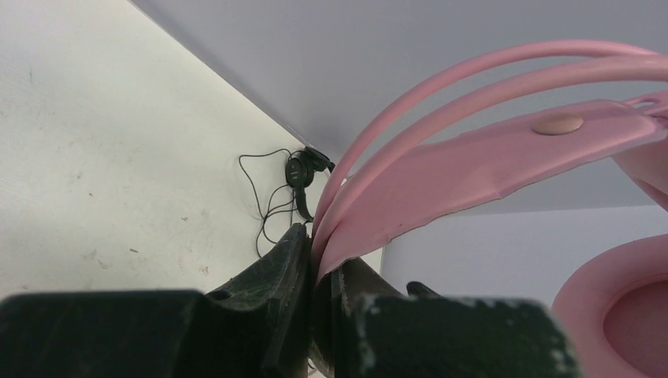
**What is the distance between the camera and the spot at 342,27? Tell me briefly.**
The spot at 342,27 sits 51.4cm from the camera.

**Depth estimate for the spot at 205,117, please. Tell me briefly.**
From the lens, the spot at 205,117 is about 61.7cm away.

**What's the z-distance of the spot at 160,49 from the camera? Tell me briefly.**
The spot at 160,49 lies at roughly 56.0cm from the camera.

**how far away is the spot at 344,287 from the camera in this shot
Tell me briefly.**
In camera coordinates, the spot at 344,287 has a depth of 8.2cm.

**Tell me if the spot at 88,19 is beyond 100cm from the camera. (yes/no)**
No.

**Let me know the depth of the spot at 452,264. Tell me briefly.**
The distance from the camera to the spot at 452,264 is 99.6cm.

